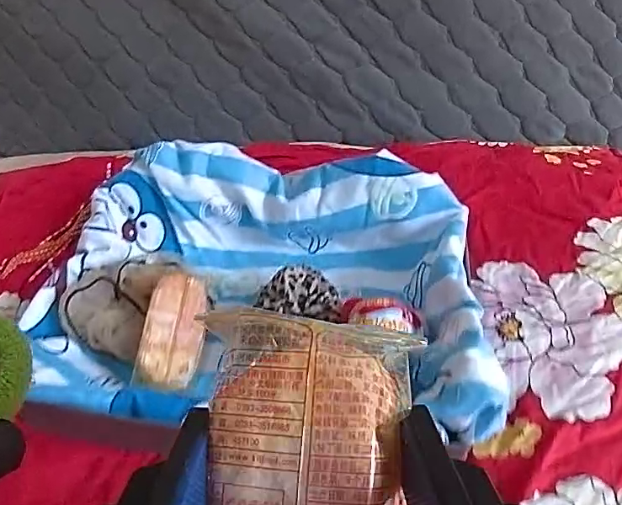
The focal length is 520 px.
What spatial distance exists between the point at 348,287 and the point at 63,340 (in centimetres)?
21.8

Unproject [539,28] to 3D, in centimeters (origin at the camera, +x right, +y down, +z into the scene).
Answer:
(28.8, -28.9, 56.9)

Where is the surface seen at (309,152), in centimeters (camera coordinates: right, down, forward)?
(-0.2, -11.3, 57.9)

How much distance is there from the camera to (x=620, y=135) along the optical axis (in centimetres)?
61.2

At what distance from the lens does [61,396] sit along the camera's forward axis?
0.282 m

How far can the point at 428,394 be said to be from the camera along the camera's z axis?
253mm

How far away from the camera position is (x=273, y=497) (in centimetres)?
9.1

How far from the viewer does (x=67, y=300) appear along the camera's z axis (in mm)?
341

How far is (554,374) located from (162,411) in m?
0.245

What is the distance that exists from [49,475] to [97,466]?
0.036m

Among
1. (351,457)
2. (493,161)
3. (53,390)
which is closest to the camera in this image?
(351,457)

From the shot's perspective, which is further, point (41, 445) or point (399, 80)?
point (399, 80)

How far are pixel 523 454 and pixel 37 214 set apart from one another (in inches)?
20.53

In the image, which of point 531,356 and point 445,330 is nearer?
point 445,330

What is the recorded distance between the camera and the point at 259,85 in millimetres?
644

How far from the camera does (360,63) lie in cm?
61.8

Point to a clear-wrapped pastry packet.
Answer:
(309, 497)

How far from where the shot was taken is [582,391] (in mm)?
285
